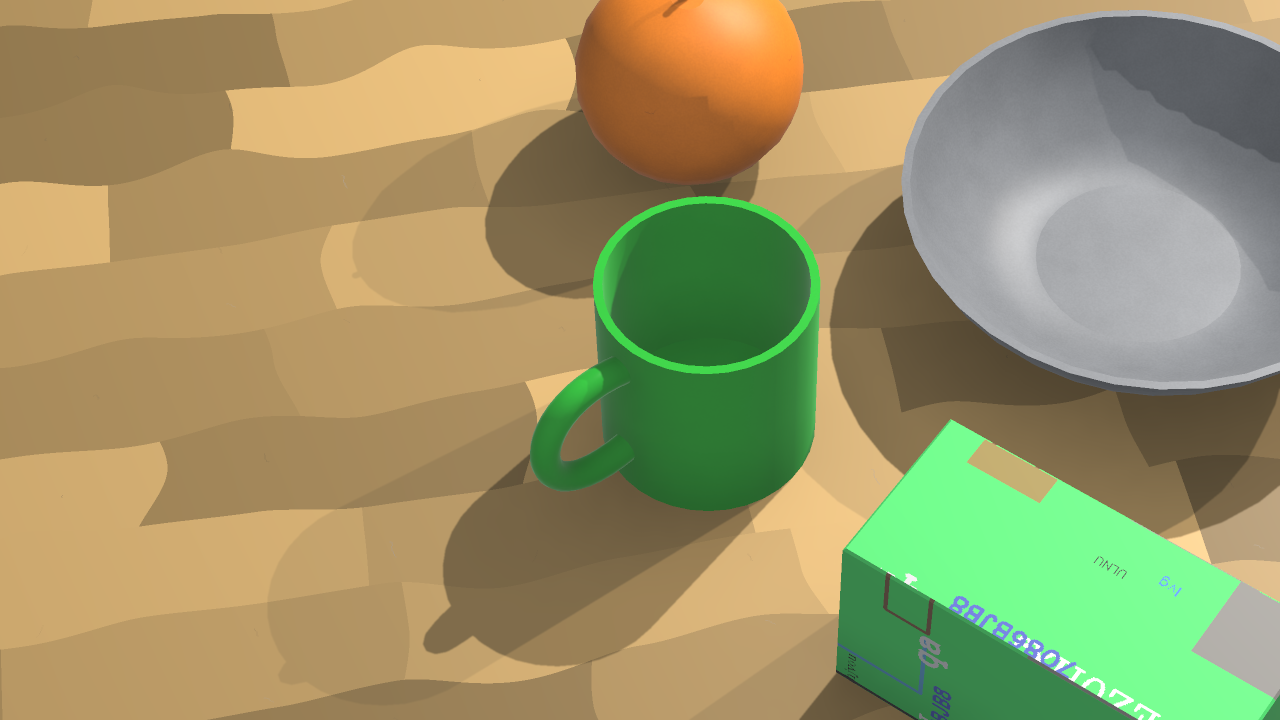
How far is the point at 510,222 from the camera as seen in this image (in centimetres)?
101.5

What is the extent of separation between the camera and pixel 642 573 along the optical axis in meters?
0.92

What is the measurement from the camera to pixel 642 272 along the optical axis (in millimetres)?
935

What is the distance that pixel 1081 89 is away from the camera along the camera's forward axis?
1.02m

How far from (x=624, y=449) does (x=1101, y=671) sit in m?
0.19

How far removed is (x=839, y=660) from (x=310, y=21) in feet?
1.15

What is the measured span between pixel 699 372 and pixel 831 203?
0.16 m

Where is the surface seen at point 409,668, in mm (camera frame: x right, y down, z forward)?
(-74, 99, 903)

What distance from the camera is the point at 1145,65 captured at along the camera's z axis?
101.6 centimetres

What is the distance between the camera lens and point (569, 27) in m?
1.07

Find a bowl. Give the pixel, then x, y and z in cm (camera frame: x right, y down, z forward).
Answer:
(1110, 199), at (16.9, -5.8, 100.8)

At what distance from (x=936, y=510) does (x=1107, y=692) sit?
7.8 cm

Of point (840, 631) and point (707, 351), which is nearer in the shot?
point (840, 631)

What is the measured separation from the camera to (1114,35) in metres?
1.01

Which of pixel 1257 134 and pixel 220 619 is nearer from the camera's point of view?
pixel 220 619

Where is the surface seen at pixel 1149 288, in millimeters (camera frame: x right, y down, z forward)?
(178, -25, 983)

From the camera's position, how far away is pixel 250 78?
106.1 cm

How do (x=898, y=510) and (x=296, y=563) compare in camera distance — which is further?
(x=296, y=563)
